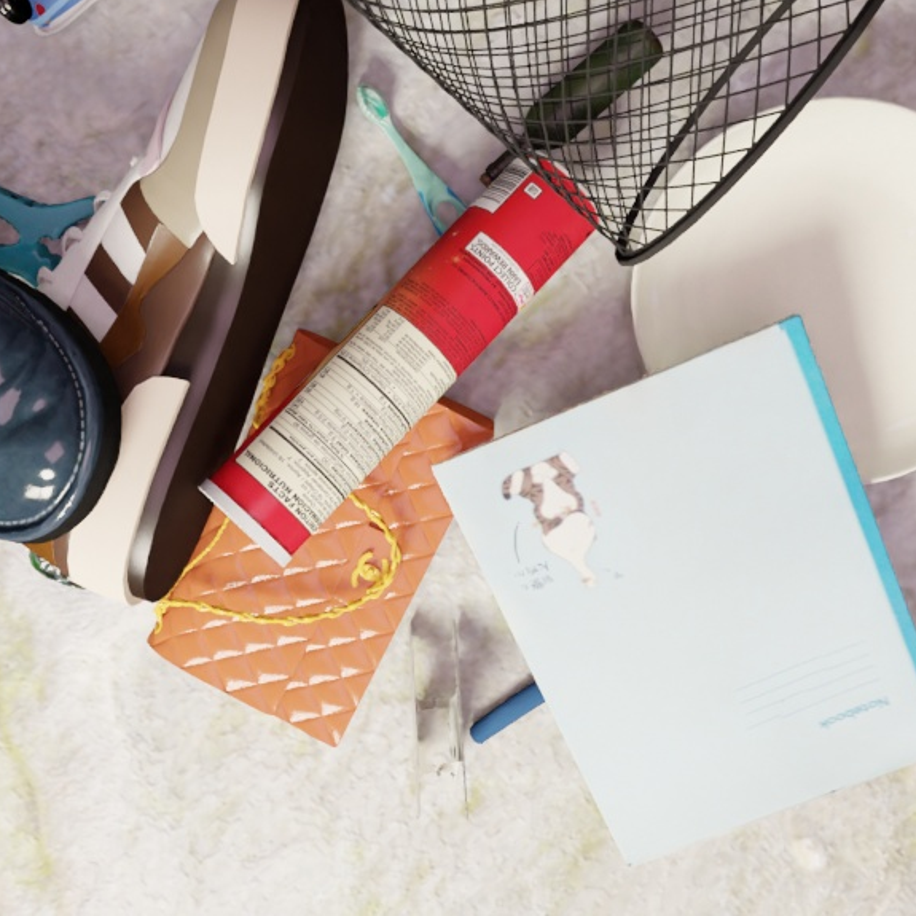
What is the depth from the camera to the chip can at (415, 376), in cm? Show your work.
Edge pixels: (568, 182), (239, 526)
Real size across the line of sight ≈ 21.5 cm
Size in the image = √((568 − 239)² + (526 − 182)²) = 476 px
Focal length ≈ 1460 px
Distance from the camera = focal length × real size ÷ size in the image = 1460 × 21.5 ÷ 476 = 65.9 cm
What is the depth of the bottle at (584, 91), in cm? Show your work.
Edge pixels: (487, 182), (653, 30)
Real size across the line of sight ≈ 10.7 cm
Size in the image = √((653 − 487)² + (182 − 30)²) = 225 px
Distance from the camera = focal length × real size ÷ size in the image = 1460 × 10.7 ÷ 225 = 69.4 cm
